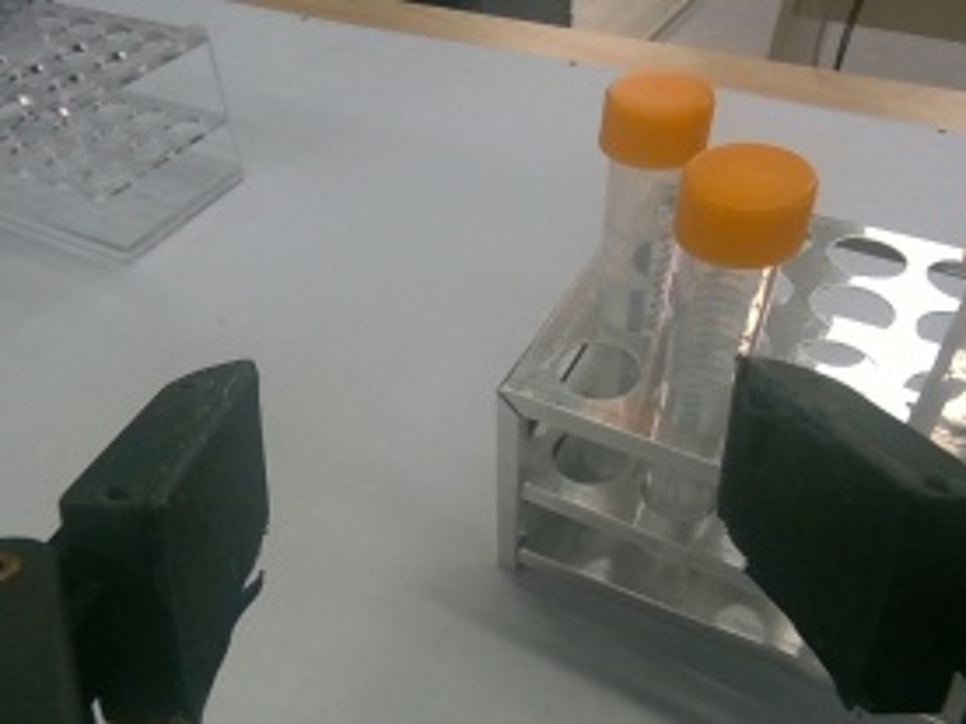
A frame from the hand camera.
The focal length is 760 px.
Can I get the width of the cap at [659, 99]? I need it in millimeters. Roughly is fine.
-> 19 millimeters
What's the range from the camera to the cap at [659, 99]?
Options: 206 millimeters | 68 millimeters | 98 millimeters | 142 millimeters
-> 142 millimeters
